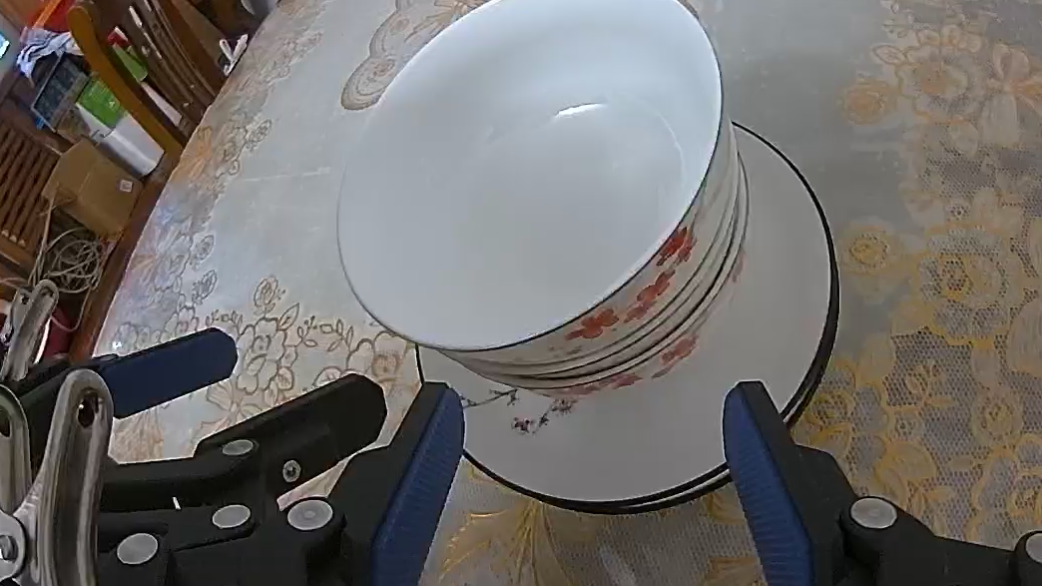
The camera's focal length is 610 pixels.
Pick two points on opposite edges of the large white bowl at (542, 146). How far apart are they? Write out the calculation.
Real size ≈ 12.3 cm
Opposite edges: (378, 320), (679, 4)
Apparent size = √((679 - 378)² + (320 - 4)²) = 436 px
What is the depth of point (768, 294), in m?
0.22
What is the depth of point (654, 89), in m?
0.18
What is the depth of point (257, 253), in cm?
41.7
